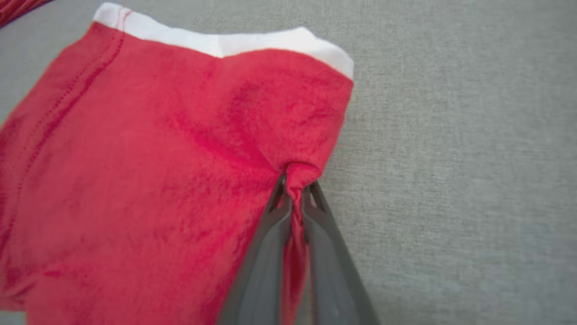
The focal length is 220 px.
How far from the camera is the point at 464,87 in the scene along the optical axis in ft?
0.438

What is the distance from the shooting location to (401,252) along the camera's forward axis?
0.105m

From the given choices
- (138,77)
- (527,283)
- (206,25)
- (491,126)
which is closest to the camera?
(527,283)

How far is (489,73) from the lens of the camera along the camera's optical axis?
5.35 inches

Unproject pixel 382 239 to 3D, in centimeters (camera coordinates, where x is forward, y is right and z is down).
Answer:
(10.8, 4.6, 3.8)

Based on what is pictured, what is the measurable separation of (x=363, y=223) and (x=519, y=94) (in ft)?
0.416

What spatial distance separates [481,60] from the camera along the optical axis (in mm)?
140

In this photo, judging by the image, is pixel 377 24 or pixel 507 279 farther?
pixel 377 24

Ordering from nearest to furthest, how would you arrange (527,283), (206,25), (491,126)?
(527,283), (491,126), (206,25)

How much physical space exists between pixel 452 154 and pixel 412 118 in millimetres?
29

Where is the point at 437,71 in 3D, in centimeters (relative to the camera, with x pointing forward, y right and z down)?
(14.0, 9.6, -5.8)

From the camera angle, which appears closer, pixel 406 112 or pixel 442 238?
pixel 442 238

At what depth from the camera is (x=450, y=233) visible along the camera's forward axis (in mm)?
105

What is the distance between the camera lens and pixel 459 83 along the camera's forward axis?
0.444 ft

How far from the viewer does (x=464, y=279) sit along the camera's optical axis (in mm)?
98

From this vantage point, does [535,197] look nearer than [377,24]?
Yes

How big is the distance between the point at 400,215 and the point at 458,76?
0.100 meters

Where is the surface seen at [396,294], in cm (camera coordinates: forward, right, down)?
(9.9, 4.9, 6.0)

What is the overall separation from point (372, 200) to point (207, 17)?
198 millimetres

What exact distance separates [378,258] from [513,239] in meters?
0.065

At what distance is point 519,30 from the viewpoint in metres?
0.148

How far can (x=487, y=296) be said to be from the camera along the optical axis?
0.095m

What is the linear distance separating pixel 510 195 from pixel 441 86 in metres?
0.071
